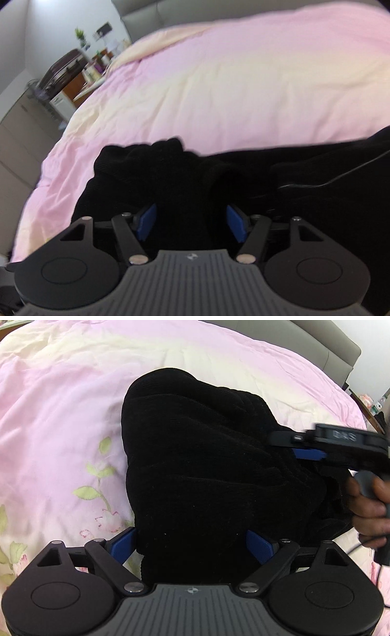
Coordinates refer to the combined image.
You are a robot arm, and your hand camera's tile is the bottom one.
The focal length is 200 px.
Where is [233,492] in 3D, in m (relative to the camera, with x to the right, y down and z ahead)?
(0.029, 0.011, 0.142)

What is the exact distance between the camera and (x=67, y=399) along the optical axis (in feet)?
0.678

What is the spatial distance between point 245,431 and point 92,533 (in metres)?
0.173

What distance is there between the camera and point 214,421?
17.9 cm

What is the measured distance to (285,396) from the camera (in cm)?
48.8

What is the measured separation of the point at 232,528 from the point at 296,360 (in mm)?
913

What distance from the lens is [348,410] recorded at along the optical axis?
75.7 cm

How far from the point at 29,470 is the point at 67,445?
5.1 cm

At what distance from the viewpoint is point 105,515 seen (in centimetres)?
15.7

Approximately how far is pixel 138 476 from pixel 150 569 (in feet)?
0.226

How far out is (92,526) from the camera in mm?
146

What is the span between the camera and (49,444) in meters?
0.168

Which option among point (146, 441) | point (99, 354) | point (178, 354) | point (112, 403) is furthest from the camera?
point (178, 354)

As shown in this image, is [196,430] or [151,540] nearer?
[151,540]

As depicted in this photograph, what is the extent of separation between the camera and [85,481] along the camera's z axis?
166mm

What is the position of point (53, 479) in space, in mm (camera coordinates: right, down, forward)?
(-138, 0, 153)
